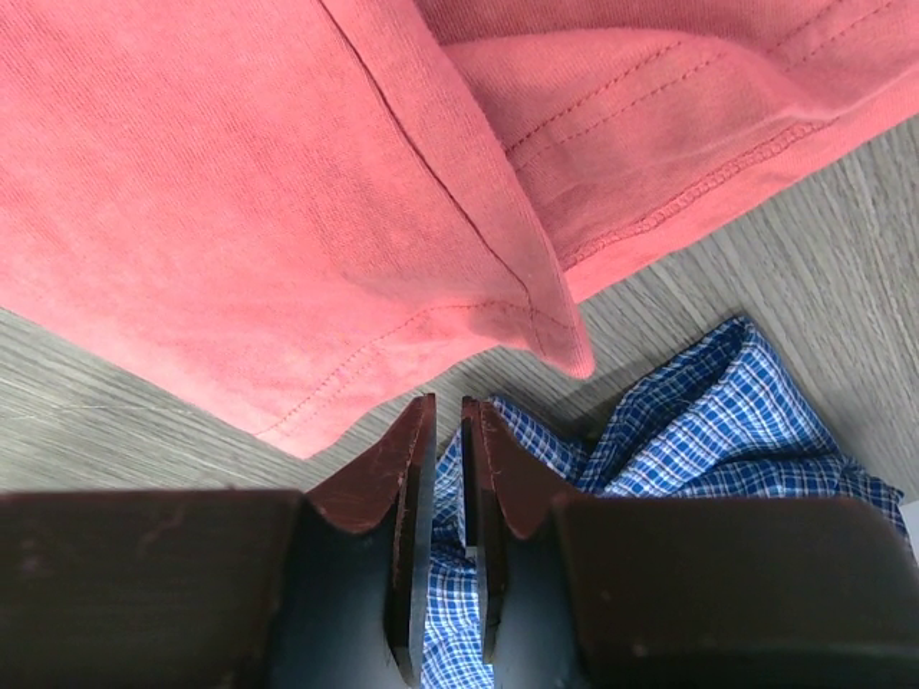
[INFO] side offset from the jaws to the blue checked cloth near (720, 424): right 9.2 cm
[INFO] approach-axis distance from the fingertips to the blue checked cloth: 2.2 cm
